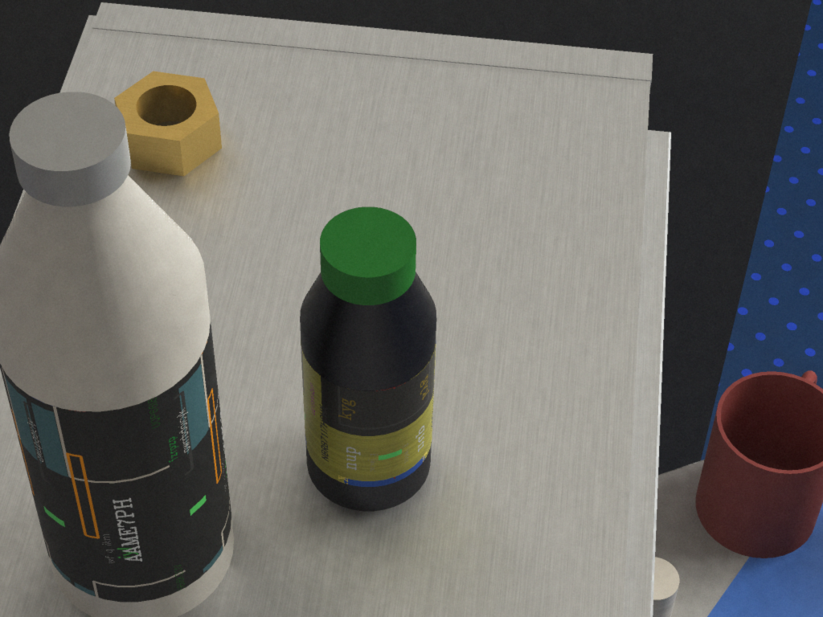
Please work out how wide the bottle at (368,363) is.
About 44 millimeters
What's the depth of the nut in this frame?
About 738 millimeters
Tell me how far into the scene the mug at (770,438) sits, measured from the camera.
About 1334 millimeters
